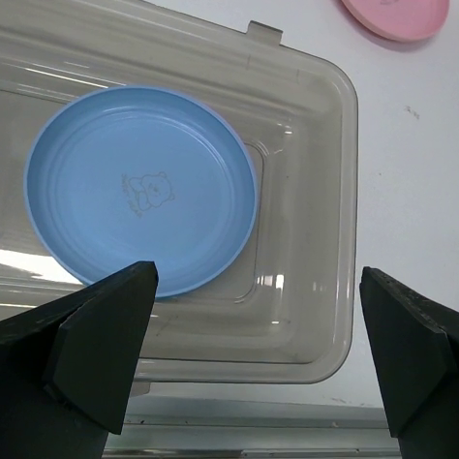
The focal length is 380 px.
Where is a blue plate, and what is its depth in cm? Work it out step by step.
Location: (138, 173)
Endpoints: (26, 168), (256, 210)
Apparent size = √((256 - 26)² + (210 - 168)²) = 234 px
Actual size ≈ 19.8 cm
Depth = focal length · actual size / apparent size = 380 · 19.8 / 234 = 32.2 cm
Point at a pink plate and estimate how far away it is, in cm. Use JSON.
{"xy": [399, 17], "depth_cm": 55.0}
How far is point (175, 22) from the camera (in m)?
0.333
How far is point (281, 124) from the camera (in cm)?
44.8
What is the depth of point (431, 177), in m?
0.515
